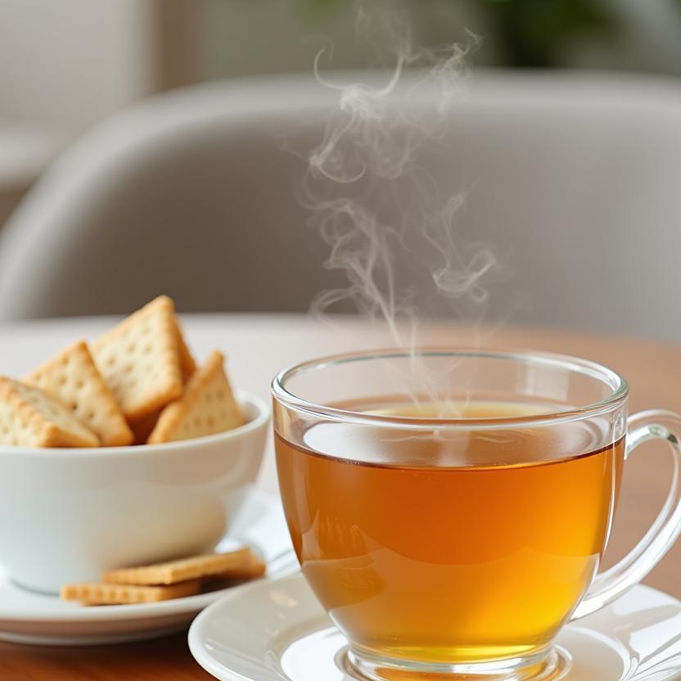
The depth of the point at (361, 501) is 561 millimetres.
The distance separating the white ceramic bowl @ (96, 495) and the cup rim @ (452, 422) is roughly 146 millimetres.
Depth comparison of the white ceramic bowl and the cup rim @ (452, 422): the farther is the white ceramic bowl.
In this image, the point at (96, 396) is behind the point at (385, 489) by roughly 96 millimetres.
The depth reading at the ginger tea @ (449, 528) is 554 millimetres.
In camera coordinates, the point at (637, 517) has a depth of 728 millimetres.
